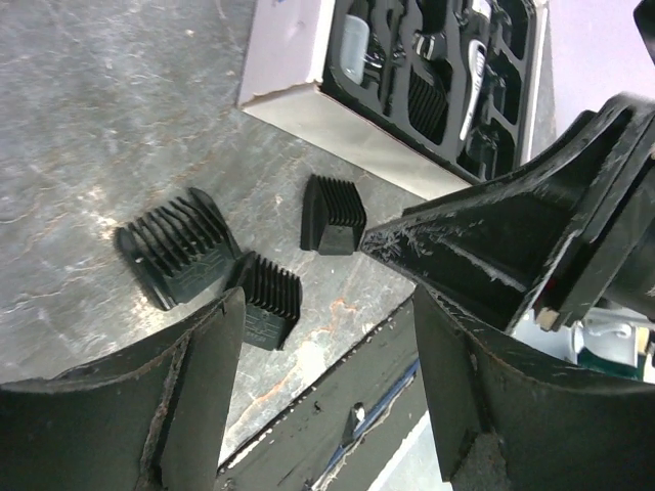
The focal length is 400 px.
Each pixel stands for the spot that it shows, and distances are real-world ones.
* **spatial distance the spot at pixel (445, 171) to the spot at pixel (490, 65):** 6.2 inches
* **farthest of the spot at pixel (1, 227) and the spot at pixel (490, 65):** the spot at pixel (490, 65)
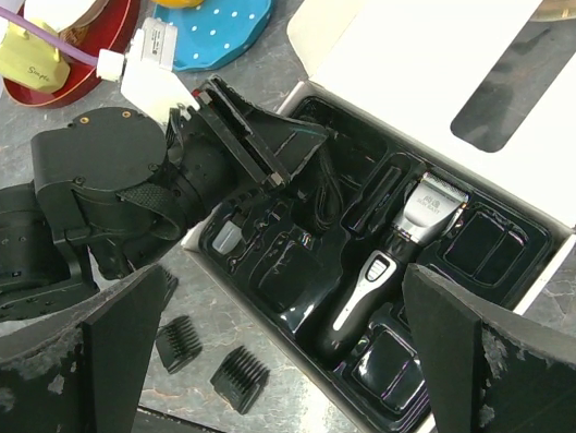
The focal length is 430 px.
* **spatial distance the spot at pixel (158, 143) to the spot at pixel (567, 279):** 12.7 inches
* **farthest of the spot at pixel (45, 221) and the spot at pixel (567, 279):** the spot at pixel (567, 279)
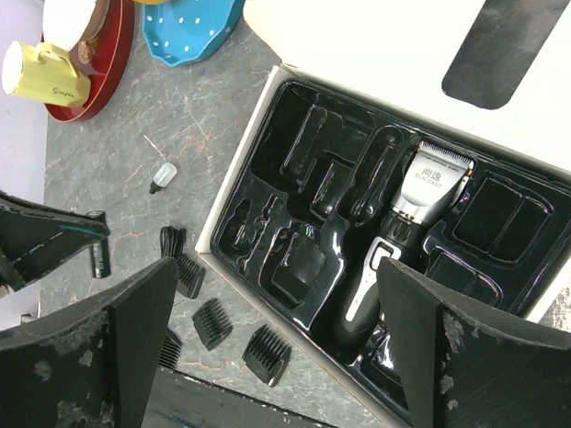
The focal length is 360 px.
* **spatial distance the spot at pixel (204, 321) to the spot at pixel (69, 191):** 16.8 inches
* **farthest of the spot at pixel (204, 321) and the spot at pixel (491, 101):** the spot at pixel (204, 321)
